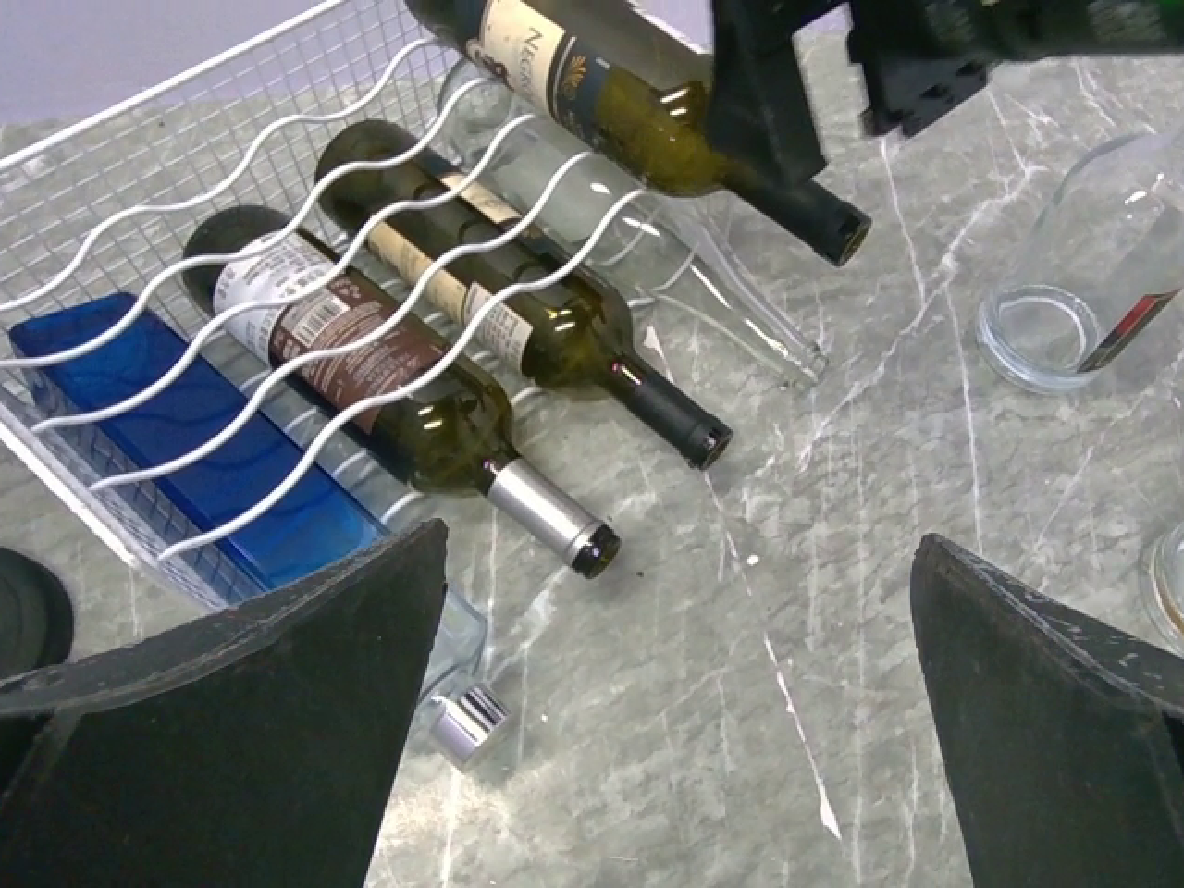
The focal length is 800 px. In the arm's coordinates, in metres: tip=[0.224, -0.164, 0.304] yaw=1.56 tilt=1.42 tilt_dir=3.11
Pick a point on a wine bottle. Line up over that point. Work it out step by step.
Wine bottle: pixel (616, 78)
Where the gripper would land: (611, 778)
Offset right in the image ≈ -0.028 m
Offset up in the image ≈ 0.299 m
Image right, in the arm's axes = (cos(yaw), sin(yaw)) = (cos(1.56), sin(1.56)) = (0.011, 1.000)
Image up, in the arm's axes = (-sin(yaw), cos(yaw)) = (-1.000, 0.011)
Move = offset right · image right + offset up · image up = -0.028 · (0.011, 1.000) + 0.299 · (-1.000, 0.011) = (-0.299, -0.025) m
New position = tip + move = (0.224, -0.164) + (-0.299, -0.025) = (-0.075, -0.189) m
Distance to move = √((-0.299)² + (-0.025)²) = 0.300 m
Lined up before moving (within 0.02 m)? 0.300 ≥ 0.02, so no
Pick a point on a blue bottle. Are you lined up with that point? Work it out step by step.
Blue bottle: pixel (317, 526)
Where the gripper would land: (611, 778)
Offset right in the image ≈ -0.147 m
Offset up in the image ≈ 0.094 m
Image right, in the arm's axes = (cos(yaw), sin(yaw)) = (cos(1.56), sin(1.56)) = (0.011, 1.000)
Image up, in the arm's axes = (-sin(yaw), cos(yaw)) = (-1.000, 0.011)
Move = offset right · image right + offset up · image up = -0.147 · (0.011, 1.000) + 0.094 · (-1.000, 0.011) = (-0.096, -0.146) m
New position = tip + move = (0.224, -0.164) + (-0.096, -0.146) = (0.128, -0.310) m
Distance to move = √((-0.096)² + (-0.146)²) = 0.175 m
Lined up (within 0.02 m)? 0.175 ≥ 0.02, so no
